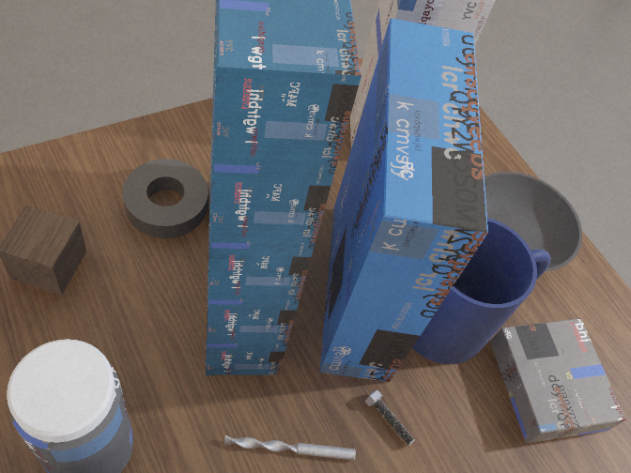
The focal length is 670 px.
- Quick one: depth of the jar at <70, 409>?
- Roughly 35.8 cm.
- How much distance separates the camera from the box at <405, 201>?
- Roughly 35.2 cm.
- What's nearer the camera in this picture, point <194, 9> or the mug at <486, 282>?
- The mug at <486, 282>.
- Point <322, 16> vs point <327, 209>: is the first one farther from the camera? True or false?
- False.
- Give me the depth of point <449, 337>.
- Roughly 50.6 cm.
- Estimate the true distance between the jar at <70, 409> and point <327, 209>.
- Roughly 31.3 cm.
